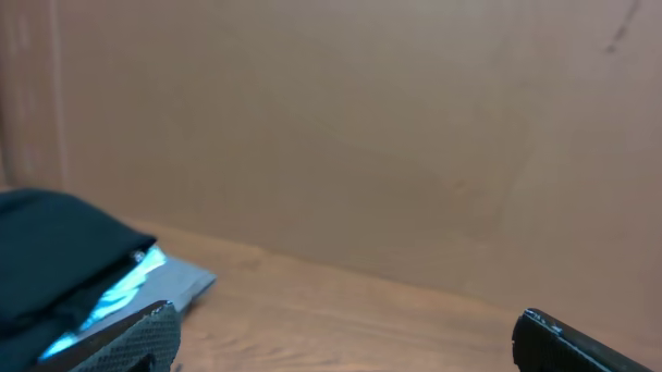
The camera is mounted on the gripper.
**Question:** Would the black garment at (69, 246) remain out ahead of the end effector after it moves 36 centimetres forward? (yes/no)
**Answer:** no

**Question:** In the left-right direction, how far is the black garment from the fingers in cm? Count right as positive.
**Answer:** -29

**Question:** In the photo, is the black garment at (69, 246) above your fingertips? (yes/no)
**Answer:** yes

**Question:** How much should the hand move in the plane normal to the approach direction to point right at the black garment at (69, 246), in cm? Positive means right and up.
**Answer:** [-29, -13]

